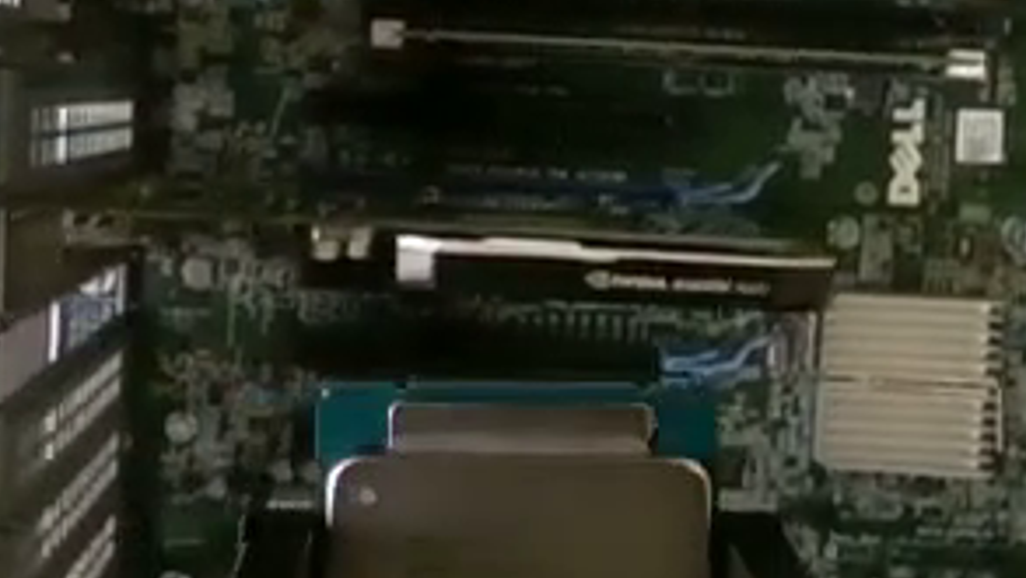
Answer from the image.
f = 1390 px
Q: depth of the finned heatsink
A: 13.6 inches
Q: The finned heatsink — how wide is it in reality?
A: 1.8 inches
